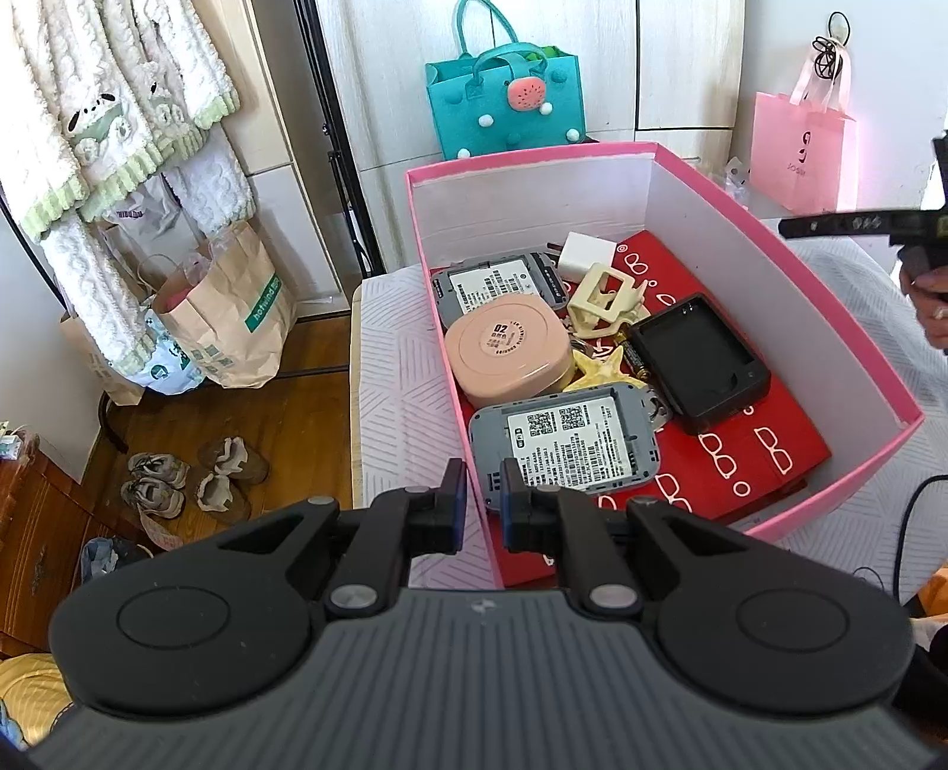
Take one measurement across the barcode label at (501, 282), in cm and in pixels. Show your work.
Physical span ≈ 5.9 cm
Endpoints: (456, 294), (529, 276)
Apparent span = √((529 - 456)² + (294 - 276)²) = 75 px
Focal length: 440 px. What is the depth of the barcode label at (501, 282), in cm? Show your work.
Distance from the camera = focal length × physical span / apparent span = 440 × 5.9 / 75 = 34.6 cm
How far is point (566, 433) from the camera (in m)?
0.239
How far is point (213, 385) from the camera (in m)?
1.236
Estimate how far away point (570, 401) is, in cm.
24.7
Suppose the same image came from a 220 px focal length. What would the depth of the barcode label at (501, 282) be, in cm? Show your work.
Distance from the camera = focal length × physical span / apparent span = 220 × 5.9 / 75 = 17.3 cm
